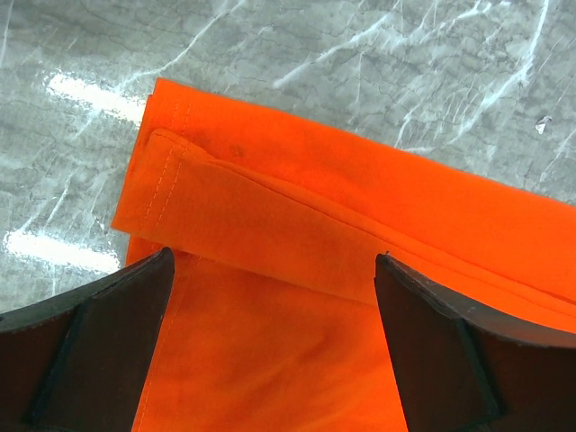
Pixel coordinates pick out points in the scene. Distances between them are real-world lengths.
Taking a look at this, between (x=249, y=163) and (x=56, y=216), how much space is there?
0.098m

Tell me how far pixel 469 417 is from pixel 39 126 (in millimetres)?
196

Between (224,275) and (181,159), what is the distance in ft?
0.211

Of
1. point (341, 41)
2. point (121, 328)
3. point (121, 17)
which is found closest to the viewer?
point (121, 328)

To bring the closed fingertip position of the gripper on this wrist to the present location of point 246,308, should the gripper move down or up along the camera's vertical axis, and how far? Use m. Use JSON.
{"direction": "down", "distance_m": 0.031}

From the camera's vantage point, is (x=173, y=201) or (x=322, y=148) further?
(x=322, y=148)

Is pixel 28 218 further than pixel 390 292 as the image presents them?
Yes

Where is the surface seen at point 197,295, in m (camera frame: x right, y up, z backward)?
(-0.047, -0.041, -0.186)

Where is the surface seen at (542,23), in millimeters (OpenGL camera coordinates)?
(172, 131, -235)

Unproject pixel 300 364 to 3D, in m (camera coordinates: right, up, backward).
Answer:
(0.008, -0.084, -0.202)

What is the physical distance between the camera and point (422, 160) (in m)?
0.219

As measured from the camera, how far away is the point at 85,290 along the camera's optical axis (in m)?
0.100

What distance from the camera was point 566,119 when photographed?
254 millimetres

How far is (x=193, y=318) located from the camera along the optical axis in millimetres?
186

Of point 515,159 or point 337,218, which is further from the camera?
point 515,159

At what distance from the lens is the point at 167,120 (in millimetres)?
175

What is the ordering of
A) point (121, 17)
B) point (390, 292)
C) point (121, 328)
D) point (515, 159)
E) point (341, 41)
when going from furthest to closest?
point (515, 159) → point (341, 41) → point (121, 17) → point (390, 292) → point (121, 328)

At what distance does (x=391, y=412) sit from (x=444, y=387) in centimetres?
16.2

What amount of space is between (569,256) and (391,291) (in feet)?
0.716

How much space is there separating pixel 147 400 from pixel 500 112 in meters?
0.280

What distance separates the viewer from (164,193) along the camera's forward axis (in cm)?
16.8

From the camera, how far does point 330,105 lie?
201mm

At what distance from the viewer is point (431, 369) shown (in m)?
0.091

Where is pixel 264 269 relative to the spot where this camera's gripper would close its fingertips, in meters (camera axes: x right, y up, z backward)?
(-0.006, -0.009, -0.037)

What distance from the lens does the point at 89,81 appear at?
165 millimetres

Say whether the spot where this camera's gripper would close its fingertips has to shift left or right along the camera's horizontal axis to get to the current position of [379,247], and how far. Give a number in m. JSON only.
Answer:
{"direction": "right", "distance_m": 0.060}

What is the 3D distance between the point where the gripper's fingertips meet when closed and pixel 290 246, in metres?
0.040
